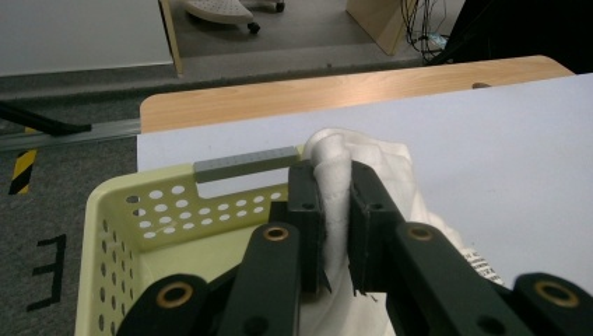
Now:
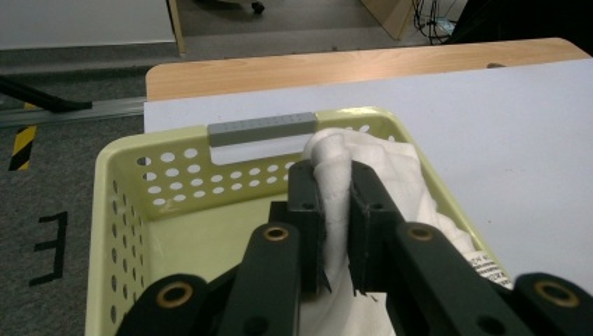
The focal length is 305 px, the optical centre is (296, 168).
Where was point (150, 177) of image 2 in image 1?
[139, 213]
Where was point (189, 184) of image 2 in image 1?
[178, 217]
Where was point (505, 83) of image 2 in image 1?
[489, 103]
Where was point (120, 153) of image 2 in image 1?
[110, 193]
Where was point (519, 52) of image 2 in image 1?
[503, 71]
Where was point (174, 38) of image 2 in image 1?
[171, 60]
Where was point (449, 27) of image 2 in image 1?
[441, 41]
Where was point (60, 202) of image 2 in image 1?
[59, 225]
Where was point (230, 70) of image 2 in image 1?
[221, 99]
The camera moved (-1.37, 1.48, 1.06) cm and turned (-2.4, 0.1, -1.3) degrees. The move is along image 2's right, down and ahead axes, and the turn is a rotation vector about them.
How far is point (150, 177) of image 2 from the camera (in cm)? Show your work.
Same point in image 1: (139, 213)
Lens distortion: small
With the camera's turn undone = (139, 213) rotated by (2.4, -0.1, 1.3) degrees = (138, 196)
Parallax in y = 196 - 177 = 19 px
Pixels from centre = 196 - 168 = 28 px
Depth = (focal length · move down - pixels from centre · move ahead) / parallax = (305 · 1.48 - 28 · 1.06) / 19 = (451.4 - 29.68) / 19 = 421.72 / 19 = 22.2 cm
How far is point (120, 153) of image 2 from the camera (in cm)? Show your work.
Same point in image 1: (110, 193)
Lens distortion: small
With the camera's turn undone = (110, 193) rotated by (2.4, -0.1, 1.3) degrees = (109, 176)
Parallax in y = 176 - 153 = 23 px
Pixels from centre = 176 - 168 = 8 px
Depth = (focal length · move down - pixels from centre · move ahead) / parallax = (305 · 1.48 - 8 · 1.06) / 23 = (451.4 - 8.48) / 23 = 442.92 / 23 = 19.3 cm
